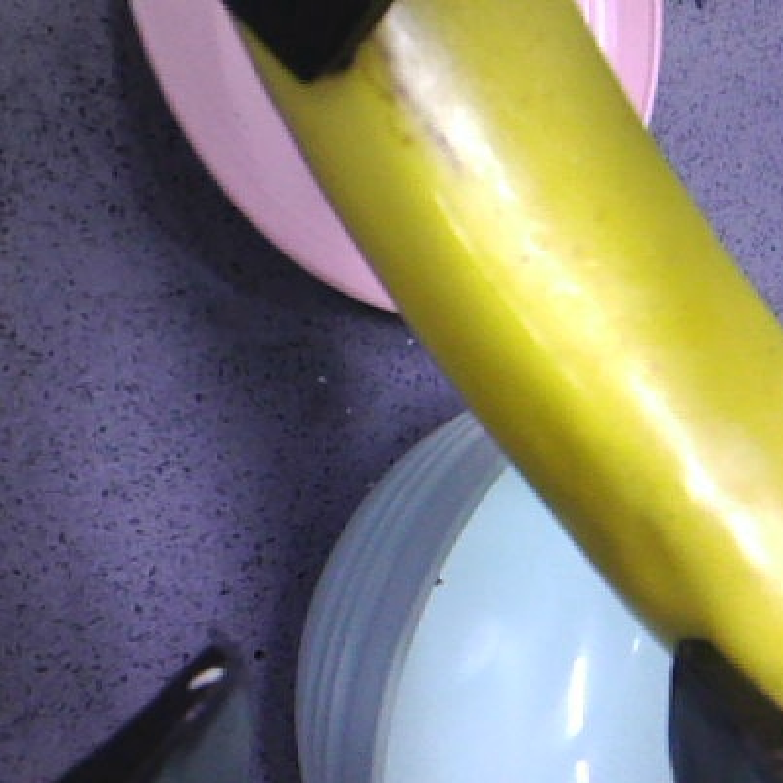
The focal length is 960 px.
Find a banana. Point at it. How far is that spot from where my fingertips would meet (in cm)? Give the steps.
Where the fingertips would meet: pixel (481, 710), depth ~ 11.7 cm
Banana: pixel (478, 147), depth ~ 11.7 cm
Ahead = object depth - fingertip depth = 11.7 - 11.7 = 0.0 cm
Right of the fingertips ~ 0.0 cm
Down from the fingertips ~ -6.8 cm
Straight-line distance = sqrt(ahead**2 + right**2 + down**2) = sqrt(0.0**2 + 0.0**2 + (-6.8)**2) = 6.8 cm
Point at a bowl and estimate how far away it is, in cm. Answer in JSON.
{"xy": [482, 690], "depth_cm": 34.9}
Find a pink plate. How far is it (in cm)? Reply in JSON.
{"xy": [230, 122], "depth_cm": 25.6}
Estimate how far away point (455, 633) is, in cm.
33.7
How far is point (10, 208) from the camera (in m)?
0.234
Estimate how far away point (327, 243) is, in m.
0.274
